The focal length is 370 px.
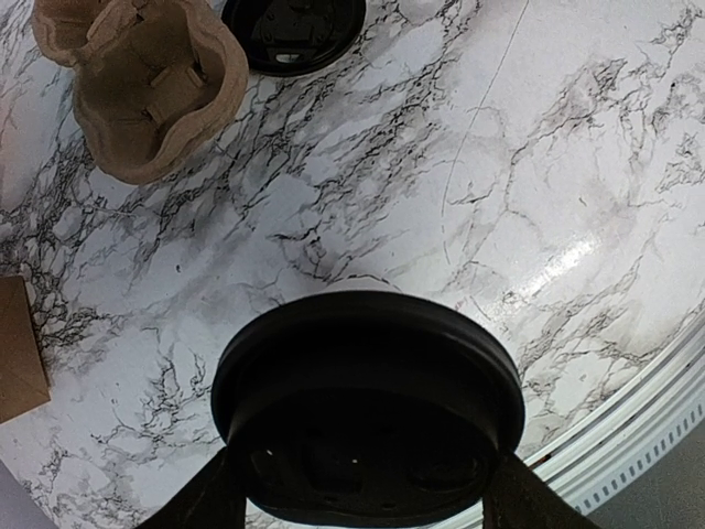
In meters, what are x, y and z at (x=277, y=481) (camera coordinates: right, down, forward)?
(-0.022, 0.055, 0.086)

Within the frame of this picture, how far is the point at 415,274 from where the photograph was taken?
0.23 metres

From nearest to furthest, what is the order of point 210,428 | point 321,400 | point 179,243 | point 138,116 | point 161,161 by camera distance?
point 321,400 → point 161,161 → point 138,116 → point 179,243 → point 210,428

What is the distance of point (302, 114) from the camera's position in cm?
21.7

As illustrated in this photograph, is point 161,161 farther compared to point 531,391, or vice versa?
point 531,391

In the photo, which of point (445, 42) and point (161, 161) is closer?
point (161, 161)

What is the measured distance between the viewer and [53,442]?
27.8cm

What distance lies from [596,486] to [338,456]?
1.083 ft

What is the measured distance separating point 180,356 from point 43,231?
168mm

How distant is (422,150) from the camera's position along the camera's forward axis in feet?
0.71

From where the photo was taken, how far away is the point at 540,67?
0.669 ft

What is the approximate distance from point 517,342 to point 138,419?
0.31 m

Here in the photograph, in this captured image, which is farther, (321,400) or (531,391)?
(531,391)

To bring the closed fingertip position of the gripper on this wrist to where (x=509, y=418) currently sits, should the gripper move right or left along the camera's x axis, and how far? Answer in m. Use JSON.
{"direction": "right", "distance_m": 0.038}

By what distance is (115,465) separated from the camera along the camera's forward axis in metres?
0.28

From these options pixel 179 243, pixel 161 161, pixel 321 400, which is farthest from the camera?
pixel 179 243

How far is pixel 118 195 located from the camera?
9.04 inches

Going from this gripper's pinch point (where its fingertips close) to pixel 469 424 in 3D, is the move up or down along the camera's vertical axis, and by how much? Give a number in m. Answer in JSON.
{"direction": "up", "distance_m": 0.020}

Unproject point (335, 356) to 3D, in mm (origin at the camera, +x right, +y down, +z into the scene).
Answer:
(-5, 17, 75)

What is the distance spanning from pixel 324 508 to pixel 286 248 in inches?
6.54

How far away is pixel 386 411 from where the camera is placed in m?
0.07

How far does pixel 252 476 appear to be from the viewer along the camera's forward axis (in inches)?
3.38

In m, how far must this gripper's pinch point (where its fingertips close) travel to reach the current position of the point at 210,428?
0.21

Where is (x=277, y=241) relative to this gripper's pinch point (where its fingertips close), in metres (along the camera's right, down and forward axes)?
(-0.053, -0.072, 0.138)

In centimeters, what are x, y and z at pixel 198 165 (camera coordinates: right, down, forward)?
(-10.6, -7.0, 22.5)

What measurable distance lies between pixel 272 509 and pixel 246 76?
0.19 m

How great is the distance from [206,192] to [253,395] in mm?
186
